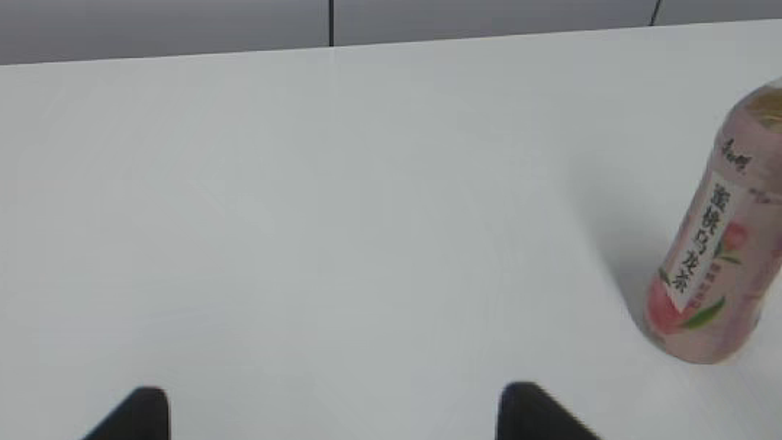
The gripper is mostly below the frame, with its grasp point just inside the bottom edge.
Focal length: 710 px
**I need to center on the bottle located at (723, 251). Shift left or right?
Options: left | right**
right

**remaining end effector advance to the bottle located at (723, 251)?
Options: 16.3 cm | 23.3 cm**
23.3 cm

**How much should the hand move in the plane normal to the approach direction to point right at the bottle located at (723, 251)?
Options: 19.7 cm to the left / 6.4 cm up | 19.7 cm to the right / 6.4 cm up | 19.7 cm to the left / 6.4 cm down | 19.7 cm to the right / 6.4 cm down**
19.7 cm to the right / 6.4 cm down

